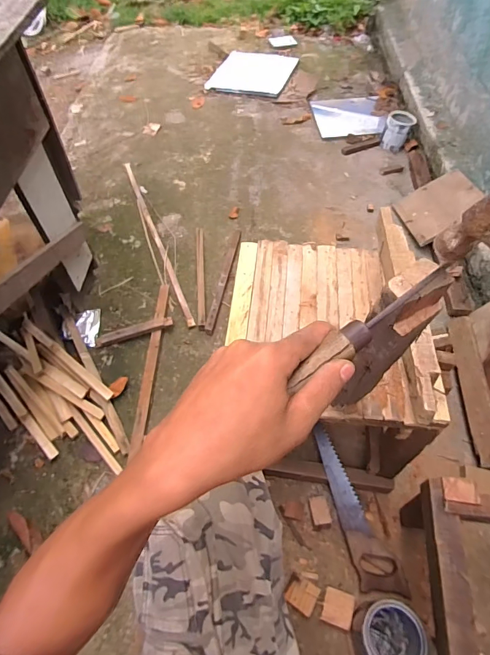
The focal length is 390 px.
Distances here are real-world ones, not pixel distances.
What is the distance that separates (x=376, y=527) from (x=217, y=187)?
52.17 inches

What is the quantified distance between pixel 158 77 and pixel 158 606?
2.470 meters

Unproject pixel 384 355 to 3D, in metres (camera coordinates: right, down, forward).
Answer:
(0.146, 0.029, 0.409)

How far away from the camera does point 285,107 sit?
1933mm

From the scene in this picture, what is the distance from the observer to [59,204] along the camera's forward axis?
3.408 feet

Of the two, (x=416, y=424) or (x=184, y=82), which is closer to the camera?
(x=416, y=424)

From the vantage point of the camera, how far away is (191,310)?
4.100ft

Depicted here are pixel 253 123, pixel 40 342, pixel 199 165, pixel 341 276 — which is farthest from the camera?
pixel 253 123

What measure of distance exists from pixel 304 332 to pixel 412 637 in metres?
0.847

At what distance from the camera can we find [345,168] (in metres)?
1.659

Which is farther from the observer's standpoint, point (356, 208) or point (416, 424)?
point (356, 208)

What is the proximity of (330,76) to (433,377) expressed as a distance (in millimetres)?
2077

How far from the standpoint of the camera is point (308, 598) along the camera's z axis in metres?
0.821

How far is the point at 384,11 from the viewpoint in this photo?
2.209 meters

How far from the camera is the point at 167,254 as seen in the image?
1.377 metres

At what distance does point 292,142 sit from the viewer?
5.841 ft

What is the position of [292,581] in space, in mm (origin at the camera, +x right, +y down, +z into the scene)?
(102, 541, 845)

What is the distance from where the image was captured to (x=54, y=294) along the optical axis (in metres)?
1.179

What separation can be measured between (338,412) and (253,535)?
0.232 m

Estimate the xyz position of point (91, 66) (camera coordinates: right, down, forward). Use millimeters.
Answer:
(-948, -1613, 2339)

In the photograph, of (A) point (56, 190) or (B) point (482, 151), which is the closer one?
(A) point (56, 190)

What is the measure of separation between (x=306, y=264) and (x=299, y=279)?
0.044m

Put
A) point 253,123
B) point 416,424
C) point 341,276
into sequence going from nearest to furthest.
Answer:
point 416,424 < point 341,276 < point 253,123
